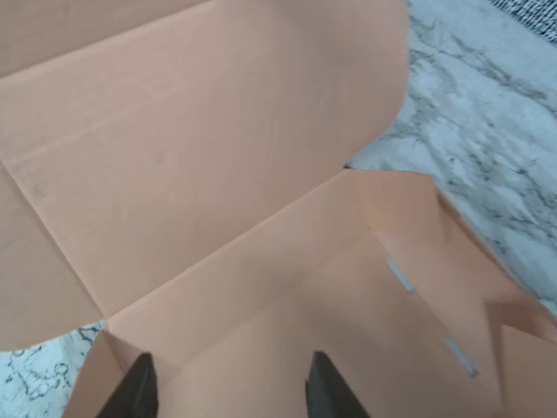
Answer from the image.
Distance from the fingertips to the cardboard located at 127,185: 7cm.
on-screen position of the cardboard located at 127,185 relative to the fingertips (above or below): Above.
